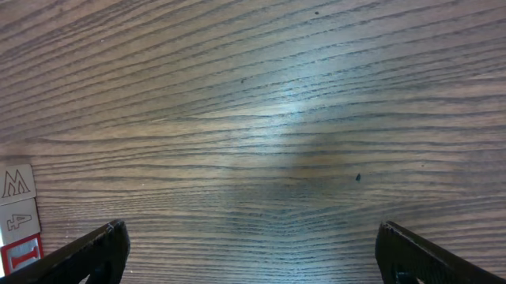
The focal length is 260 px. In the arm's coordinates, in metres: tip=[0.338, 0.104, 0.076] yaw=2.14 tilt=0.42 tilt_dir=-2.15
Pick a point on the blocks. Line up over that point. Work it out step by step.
Blocks: at (16, 183)
Where the gripper would land: (272, 185)
Offset right in the picture ~ -0.213 m
Offset up in the picture ~ -0.008 m
Picture right, in the arm's axes = (cos(yaw), sin(yaw)) = (cos(2.14), sin(2.14)) = (-0.539, 0.842)
Picture up, in the arm's axes = (-sin(yaw), cos(yaw)) = (-0.842, -0.539)
Move = offset right * picture right + offset up * picture up = -0.213 * (-0.539, 0.842) + (-0.008) * (-0.842, -0.539) = (0.122, -0.175) m
New position = tip + move = (0.338, 0.104) + (0.122, -0.175) = (0.460, -0.071) m
Distance to move = sqrt(0.122**2 + (-0.175)**2) = 0.213 m
Lined up to begin with (within 0.02 m)? 0.213 >= 0.02, so no
